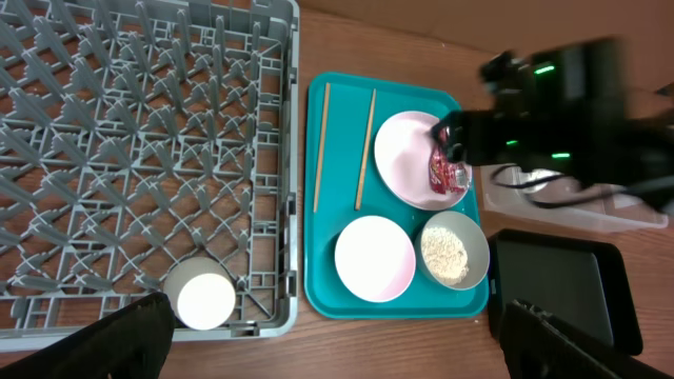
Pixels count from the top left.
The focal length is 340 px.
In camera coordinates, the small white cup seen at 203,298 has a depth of 34.3 centimetres.
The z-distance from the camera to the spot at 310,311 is 47.8 centimetres.
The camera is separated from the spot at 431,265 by 53.4 centimetres.
